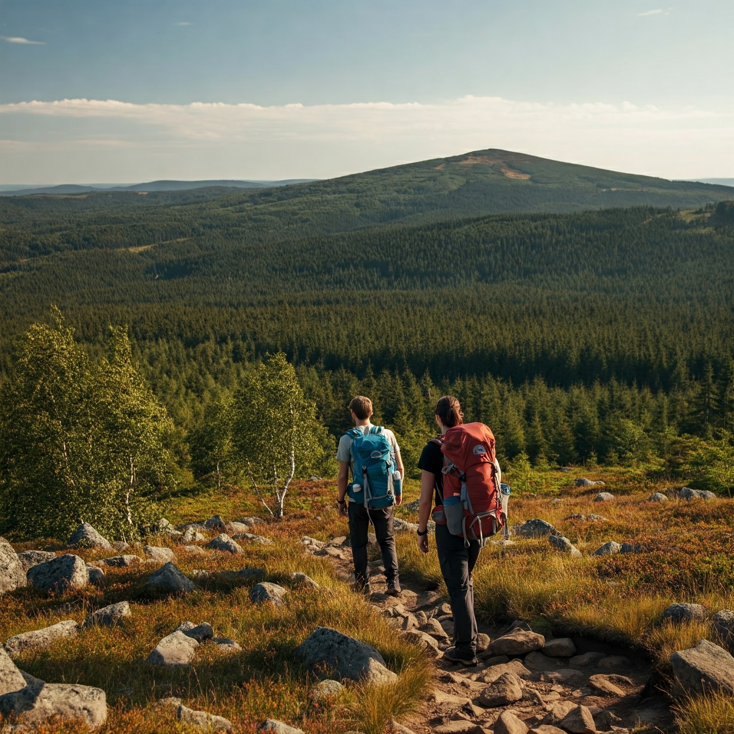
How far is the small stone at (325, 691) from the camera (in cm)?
559.8
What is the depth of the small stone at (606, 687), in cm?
614.1
